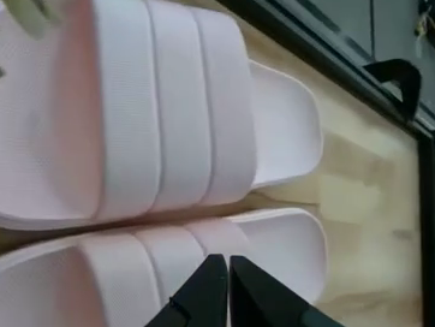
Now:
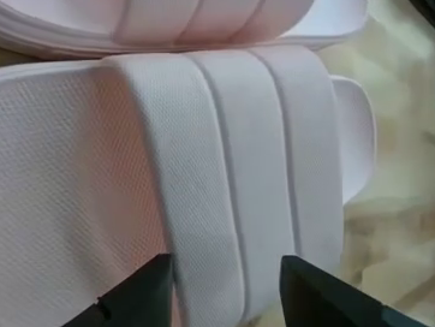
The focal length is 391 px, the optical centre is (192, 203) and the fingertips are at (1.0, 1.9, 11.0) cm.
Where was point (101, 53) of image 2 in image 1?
[82, 226]
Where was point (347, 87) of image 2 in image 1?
[300, 218]
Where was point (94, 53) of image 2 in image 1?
[76, 227]
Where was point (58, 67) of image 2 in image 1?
[46, 249]
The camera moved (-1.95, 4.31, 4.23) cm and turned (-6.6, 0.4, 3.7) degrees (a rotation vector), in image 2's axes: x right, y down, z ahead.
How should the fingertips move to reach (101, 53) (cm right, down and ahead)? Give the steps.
Same point in image 1: (82, 226)
Lens distortion: small
Corrected for the turn = (82, 226) rotated by (6.6, -0.4, -3.7) degrees = (79, 188)
Parallax in y = 188 − 53 = 135 px
Pixels from centre = 188 − 203 = -15 px
Depth = (focal length × move down − pixels from centre × move ahead) ÷ parallax = (391 × 4.31 − (-15) × 4.23) ÷ 135 = (1685.21 − (-63.45)) ÷ 135 = 1748.66 ÷ 135 = 13.0 cm
Right of the camera = (x − centre x) × depth ÷ focal length = (101 − 192) × 13.0 ÷ 391 = -3.0 cm
Down from the camera = (y − centre y) × depth ÷ focal length = (53 − 203) × 13.0 ÷ 391 = -5.0 cm
From the fingertips = (right, down, depth) − fingertips = (-3.0, -5.0, 13.0) − (1.0, 1.9, 11.0) = (-4.0, -6.9, 2.0) cm
Between the fingers? no
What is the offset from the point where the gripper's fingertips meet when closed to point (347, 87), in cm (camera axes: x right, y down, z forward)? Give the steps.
Same point in image 1: (300, 218)
Lens distortion: small
Corrected for the turn = (300, 218) rotated by (6.6, -0.4, -3.7) degrees = (297, 166)
Parallax in y = 166 − 87 = 79 px
Pixels from centre = 166 − 203 = -37 px
Depth = (focal length × move down − pixels from centre × move ahead) ÷ parallax = (391 × 4.31 − (-37) × 4.23) ÷ 79 = (1685.21 − (-156.51)) ÷ 79 = 1841.72 ÷ 79 = 23.3 cm
Right of the camera = (x − centre x) × depth ÷ focal length = (347 − 192) × 23.3 ÷ 391 = 9.2 cm
Down from the camera = (y − centre y) × depth ÷ focal length = (87 − 203) × 23.3 ÷ 391 = -6.9 cm
From the fingertips = (right, down, depth) − fingertips = (9.2, -6.9, 23.3) − (1.0, 1.9, 11.0) = (8.2, -8.8, 12.3) cm
Between the fingers? no
